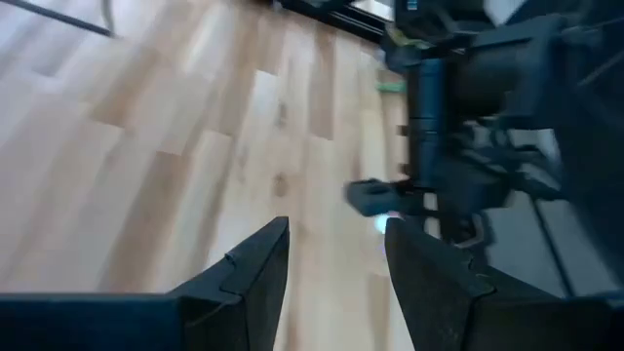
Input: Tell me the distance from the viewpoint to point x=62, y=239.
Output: about 28.8 cm
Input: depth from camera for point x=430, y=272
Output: about 7.4 cm
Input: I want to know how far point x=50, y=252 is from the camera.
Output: about 27.9 cm
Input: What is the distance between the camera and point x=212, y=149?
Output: about 39.2 cm
